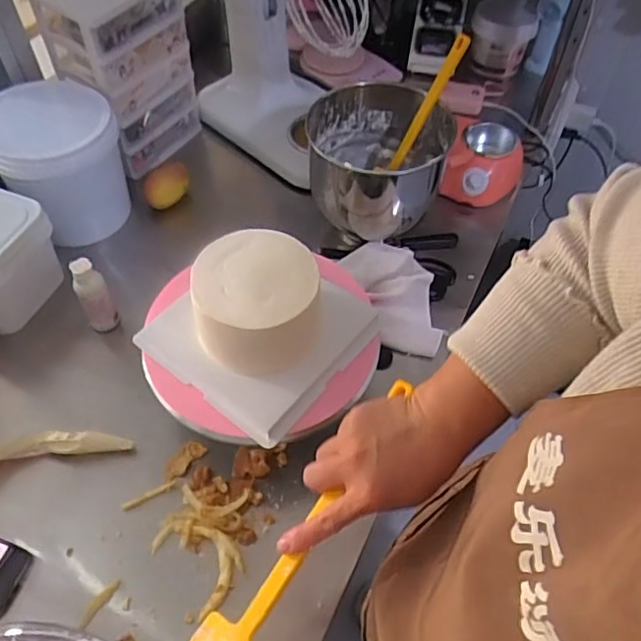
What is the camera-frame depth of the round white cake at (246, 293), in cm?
66.8
